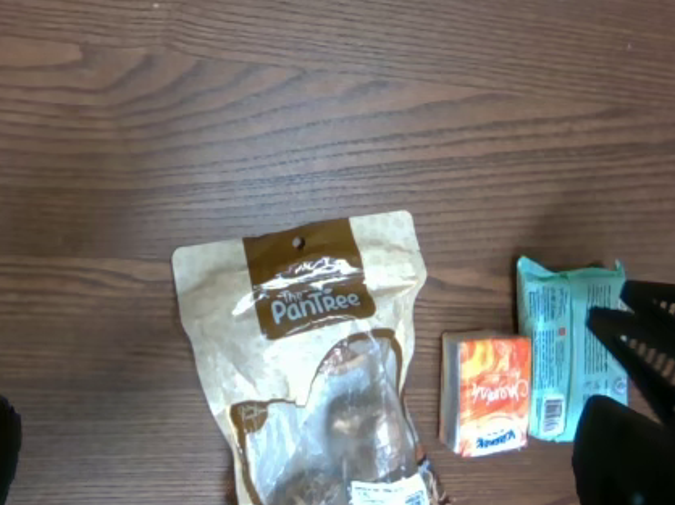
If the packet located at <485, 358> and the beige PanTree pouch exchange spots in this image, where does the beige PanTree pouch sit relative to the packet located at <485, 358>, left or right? right
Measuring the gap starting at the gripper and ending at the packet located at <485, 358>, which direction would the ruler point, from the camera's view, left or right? right
